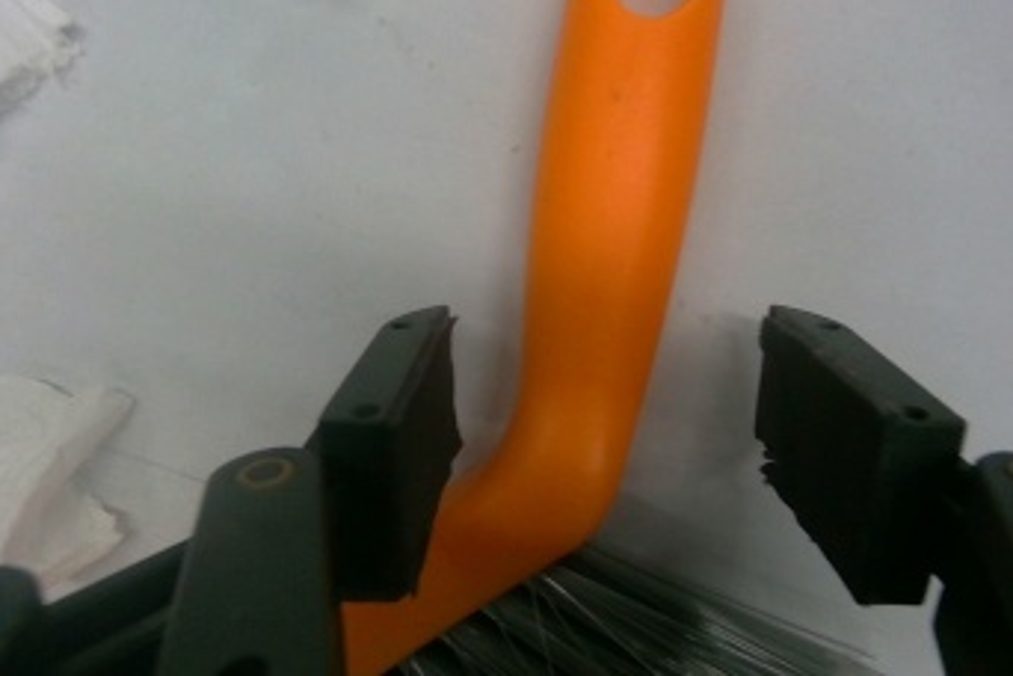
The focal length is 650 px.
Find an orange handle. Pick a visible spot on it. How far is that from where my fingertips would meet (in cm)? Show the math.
Where the fingertips would meet: at (600, 357), depth ~ 11.2 cm
Orange handle: at (522, 511), depth ~ 9.6 cm
Ahead = object depth - fingertip depth = 9.6 - 11.2 = -1.6 cm
Right of the fingertips ~ -1.3 cm
Down from the fingertips ~ 2.2 cm
Straight-line distance = sqrt(ahead**2 + right**2 + down**2) = sqrt((-1.6)**2 + (-1.3)**2 + 2.2**2) = 3.0 cm
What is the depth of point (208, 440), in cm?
11.4
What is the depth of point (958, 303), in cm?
11.2
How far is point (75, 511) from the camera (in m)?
0.109
